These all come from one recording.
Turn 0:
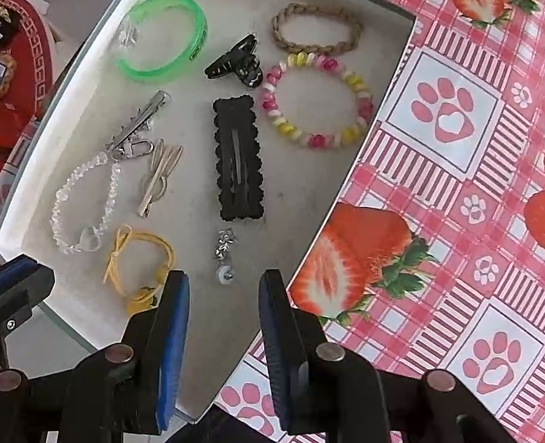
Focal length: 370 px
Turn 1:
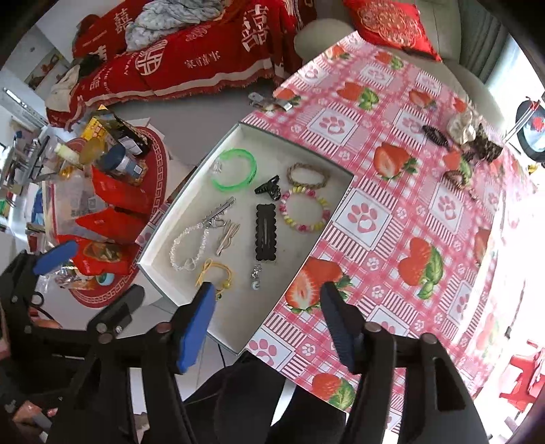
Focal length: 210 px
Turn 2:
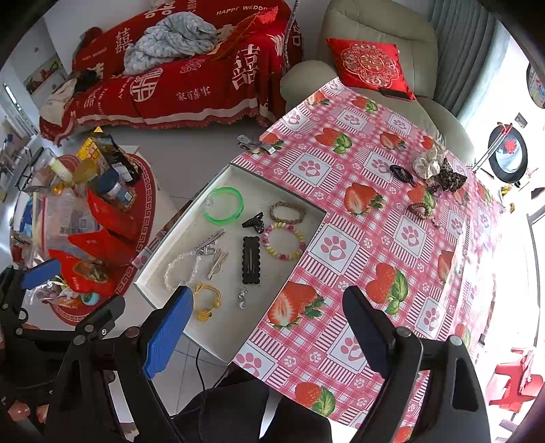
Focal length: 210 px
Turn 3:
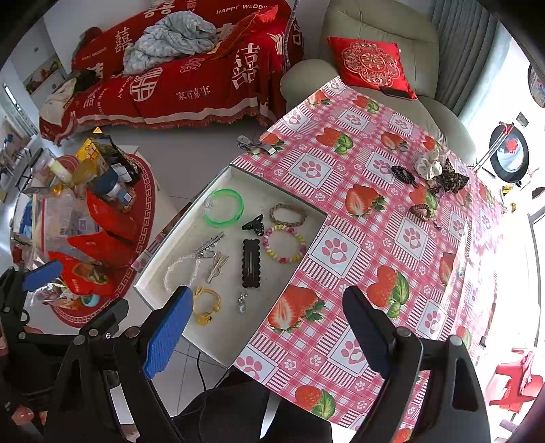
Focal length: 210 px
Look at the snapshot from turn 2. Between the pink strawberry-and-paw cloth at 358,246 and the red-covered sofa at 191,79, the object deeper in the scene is the red-covered sofa.
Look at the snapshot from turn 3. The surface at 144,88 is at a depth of 91.3 cm.
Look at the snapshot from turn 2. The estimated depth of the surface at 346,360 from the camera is 28.0 cm.
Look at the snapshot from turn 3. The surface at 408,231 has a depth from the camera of 35.6 cm.
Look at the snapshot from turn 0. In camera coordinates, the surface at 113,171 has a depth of 24.9 cm.
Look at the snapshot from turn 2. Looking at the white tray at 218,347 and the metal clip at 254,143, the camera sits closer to the white tray.
